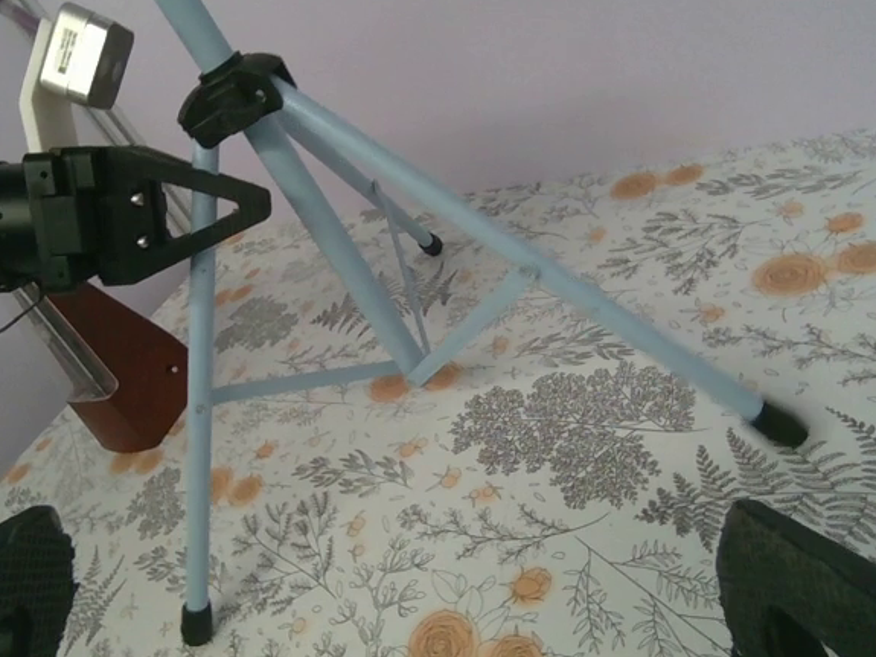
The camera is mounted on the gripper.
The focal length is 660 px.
Relative to the hand, does the tripod legs at pixel (195,398) fall on the left or right? Use a full sentence.
In this image, the tripod legs at pixel (195,398) sits on the gripper's left.
20 cm forward along the gripper axis — would that still leave it short of the tripod legs at pixel (195,398)?
yes
